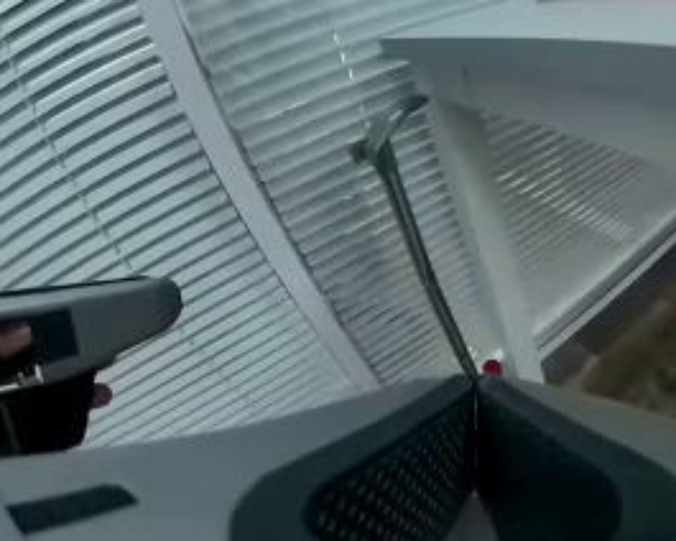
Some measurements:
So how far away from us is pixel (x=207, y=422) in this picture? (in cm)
63.3cm.
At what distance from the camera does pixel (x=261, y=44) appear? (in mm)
391mm.
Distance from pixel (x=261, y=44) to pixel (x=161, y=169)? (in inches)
6.9in.
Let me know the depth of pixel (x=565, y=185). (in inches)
23.2in.
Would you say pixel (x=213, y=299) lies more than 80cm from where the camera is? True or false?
False.
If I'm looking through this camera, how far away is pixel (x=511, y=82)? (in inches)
9.0in.
